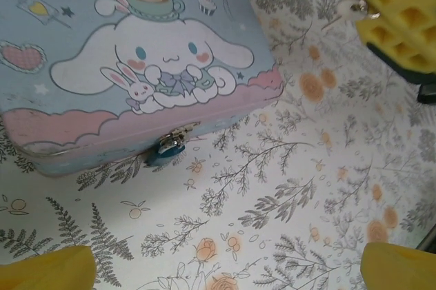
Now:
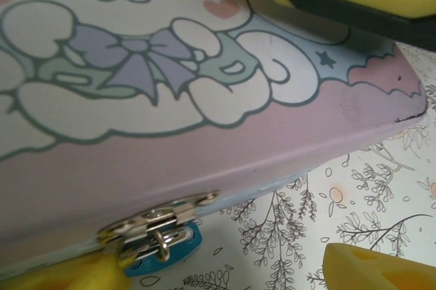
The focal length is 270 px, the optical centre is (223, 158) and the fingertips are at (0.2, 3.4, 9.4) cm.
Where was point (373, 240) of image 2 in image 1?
[275, 145]
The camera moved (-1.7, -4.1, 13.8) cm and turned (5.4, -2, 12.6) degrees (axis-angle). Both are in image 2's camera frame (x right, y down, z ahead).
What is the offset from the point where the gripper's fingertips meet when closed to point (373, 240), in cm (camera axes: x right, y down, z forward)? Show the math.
Match in image 1: (275, 145)
Lens distortion: small
Corrected for the turn = (275, 145) rotated by (-5.4, 2, -12.6) degrees = (283, 158)
Parallax in x = 283 - 373 = -90 px
Pixels from centre = 283 - 223 = 60 px
Depth = (focal length * move right - pixels from centre * move ahead) / parallax = (270 * (-1.7) - 60 * 13.8) / (-90) = (-459 - 828) / (-90) = -1287 / (-90) = 14.3 cm
Right of the camera ~ 8.1 cm
Down from the camera ~ 4.4 cm
Offset = (right, down, depth) - fingertips = (8.1, 4.4, 14.3) - (0.2, 3.4, 9.4) = (7.9, 1.0, 4.9) cm
Would closing now pinch that exact spot? no
